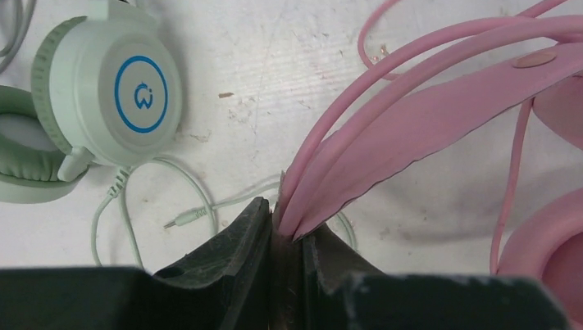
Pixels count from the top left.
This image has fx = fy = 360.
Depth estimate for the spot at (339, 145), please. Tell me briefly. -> Looks like 10.5 centimetres.
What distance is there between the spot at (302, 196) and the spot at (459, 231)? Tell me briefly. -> ~21.1 centimetres
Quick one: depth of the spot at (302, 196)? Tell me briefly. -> I'd estimate 10.6 centimetres.
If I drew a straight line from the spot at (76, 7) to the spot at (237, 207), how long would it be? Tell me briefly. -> 21.4 centimetres
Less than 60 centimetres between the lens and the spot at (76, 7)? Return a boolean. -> True
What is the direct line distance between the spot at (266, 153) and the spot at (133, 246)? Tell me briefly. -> Approximately 16.1 centimetres.
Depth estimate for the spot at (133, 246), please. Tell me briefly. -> It's 33.6 centimetres away.
